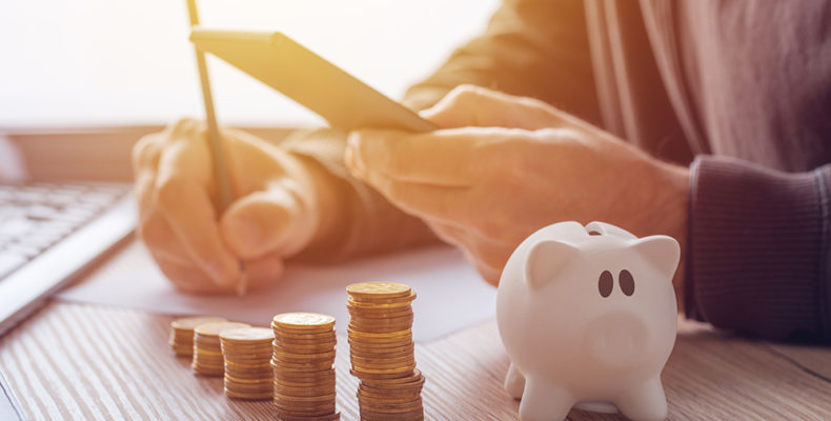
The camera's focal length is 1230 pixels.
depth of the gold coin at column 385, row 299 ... 466 mm
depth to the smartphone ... 522 mm
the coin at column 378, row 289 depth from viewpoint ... 471 mm
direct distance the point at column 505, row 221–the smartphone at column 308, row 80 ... 111 mm
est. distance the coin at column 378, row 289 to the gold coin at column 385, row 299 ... 6 mm
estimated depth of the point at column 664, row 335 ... 457 mm
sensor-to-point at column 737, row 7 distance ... 665 mm
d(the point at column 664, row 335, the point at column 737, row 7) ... 273 mm
